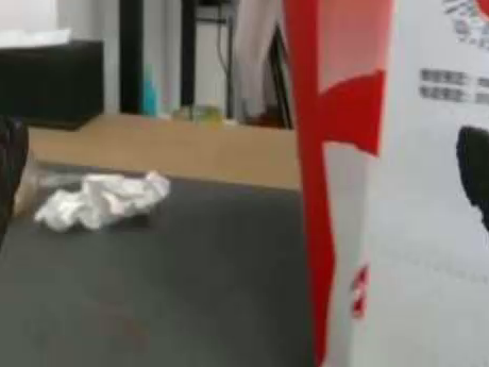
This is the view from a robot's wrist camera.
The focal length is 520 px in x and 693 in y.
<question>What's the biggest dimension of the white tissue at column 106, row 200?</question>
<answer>12.5 centimeters</answer>
